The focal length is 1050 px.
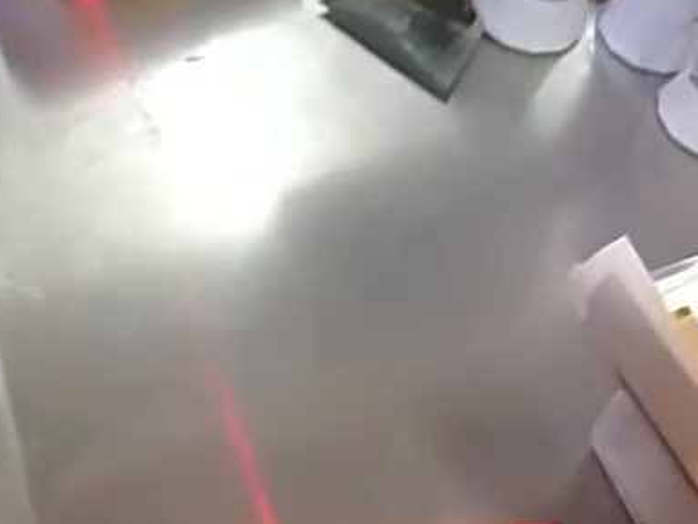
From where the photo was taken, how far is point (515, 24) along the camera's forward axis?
0.55 metres

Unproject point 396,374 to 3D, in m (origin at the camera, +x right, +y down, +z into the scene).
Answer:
(0.030, 0.072, 0.661)

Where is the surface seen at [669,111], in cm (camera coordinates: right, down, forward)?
(16.2, -7.5, 53.1)

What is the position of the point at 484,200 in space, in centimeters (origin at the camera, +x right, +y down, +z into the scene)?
(8.0, -3.5, 61.3)

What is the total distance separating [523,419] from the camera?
65.2cm

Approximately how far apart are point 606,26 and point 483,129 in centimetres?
8.5

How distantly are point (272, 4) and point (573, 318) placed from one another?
0.833 ft

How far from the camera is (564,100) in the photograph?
1.893 feet

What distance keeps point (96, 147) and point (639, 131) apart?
28.9 centimetres

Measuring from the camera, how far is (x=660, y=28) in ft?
1.78

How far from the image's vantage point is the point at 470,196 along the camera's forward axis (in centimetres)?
61.2

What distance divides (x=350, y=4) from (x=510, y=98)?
0.332ft

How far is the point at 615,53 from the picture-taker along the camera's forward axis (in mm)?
563

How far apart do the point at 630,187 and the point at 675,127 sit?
2.87 inches

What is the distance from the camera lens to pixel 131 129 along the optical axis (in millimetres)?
491

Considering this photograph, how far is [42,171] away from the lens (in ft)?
1.54

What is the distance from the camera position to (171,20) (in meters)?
0.56
